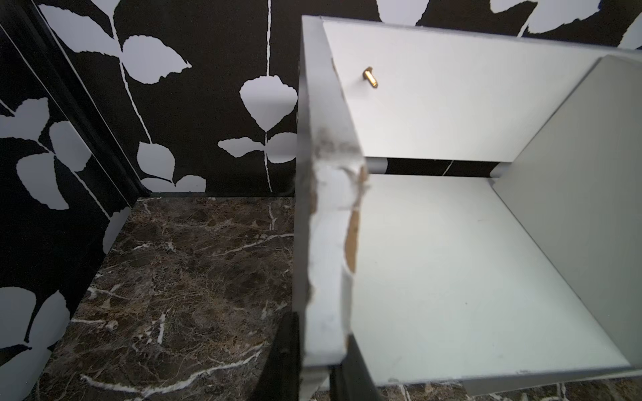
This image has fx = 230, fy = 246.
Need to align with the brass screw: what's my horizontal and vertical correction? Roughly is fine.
The offset is 3 cm right and 9 cm up.
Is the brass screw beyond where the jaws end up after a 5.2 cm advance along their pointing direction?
yes
